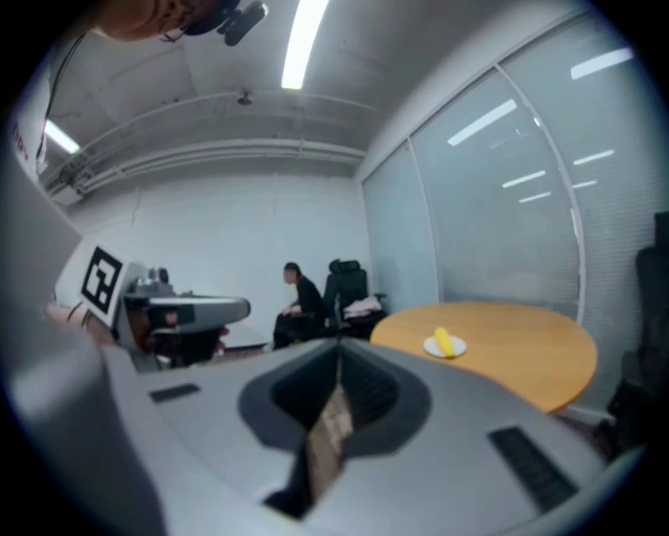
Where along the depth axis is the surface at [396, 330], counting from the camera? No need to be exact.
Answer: about 0.7m
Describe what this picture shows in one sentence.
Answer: A wide-angle view from a gripper in an office-like room shows a wooden table with a yellow item on a white plate, a person sitting near a black chair, and frosted glass panels along one side.
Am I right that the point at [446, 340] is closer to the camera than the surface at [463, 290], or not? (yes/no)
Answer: yes
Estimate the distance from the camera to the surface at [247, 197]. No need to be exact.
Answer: about 2.1m
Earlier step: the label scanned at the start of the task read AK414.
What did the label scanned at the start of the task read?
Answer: AK414
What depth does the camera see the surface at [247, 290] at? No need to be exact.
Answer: about 2.0m
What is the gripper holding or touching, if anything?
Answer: A flat, brownish object, unclear what
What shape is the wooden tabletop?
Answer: The tabletop is rounded.
